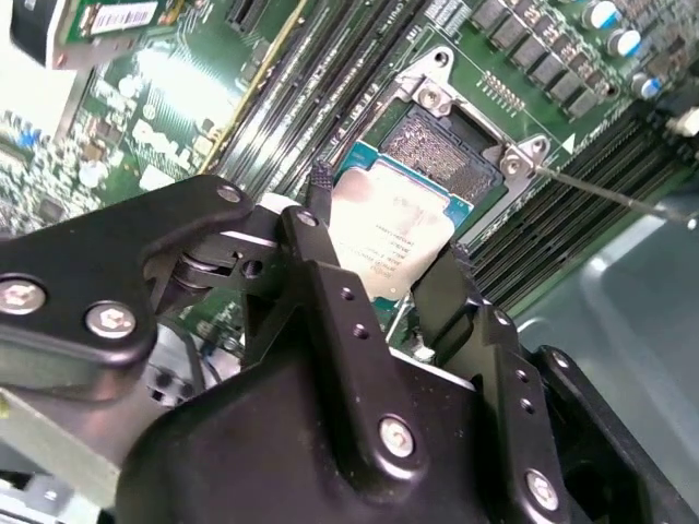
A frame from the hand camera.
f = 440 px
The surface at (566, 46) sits 16 cm from the camera.
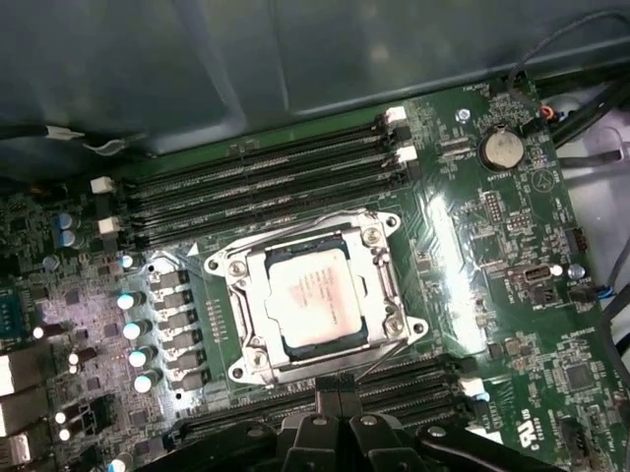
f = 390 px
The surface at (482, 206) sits 20 cm from the camera.
